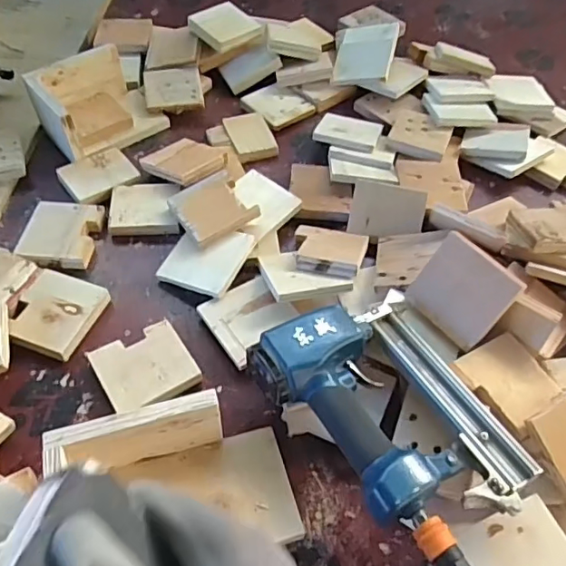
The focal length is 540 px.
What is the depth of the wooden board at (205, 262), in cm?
64.3
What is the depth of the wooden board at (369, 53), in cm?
89.5
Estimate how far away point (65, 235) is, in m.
0.67
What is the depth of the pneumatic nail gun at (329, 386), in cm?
49.1
